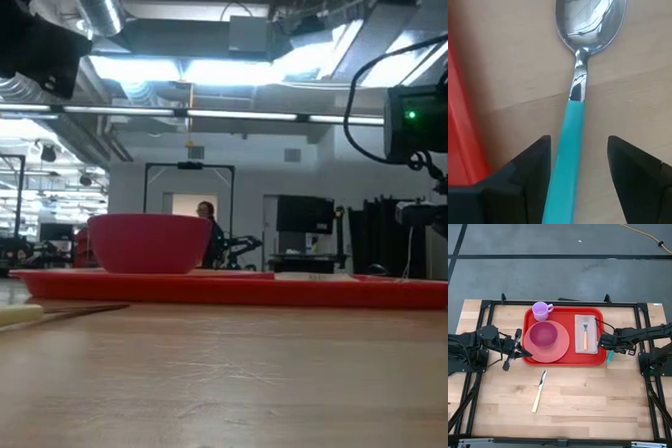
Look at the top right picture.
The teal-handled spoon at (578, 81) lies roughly 38 millimeters from the fingertips.
